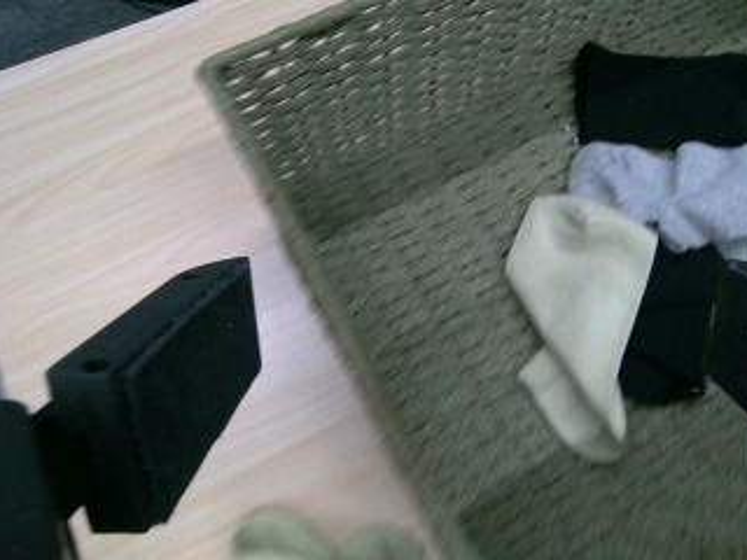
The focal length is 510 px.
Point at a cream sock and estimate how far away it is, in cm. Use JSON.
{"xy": [580, 281], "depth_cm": 28.2}
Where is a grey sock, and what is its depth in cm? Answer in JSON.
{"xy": [738, 211], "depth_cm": 29.2}
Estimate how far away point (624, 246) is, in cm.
28.1
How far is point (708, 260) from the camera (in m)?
0.297
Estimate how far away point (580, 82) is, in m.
0.340
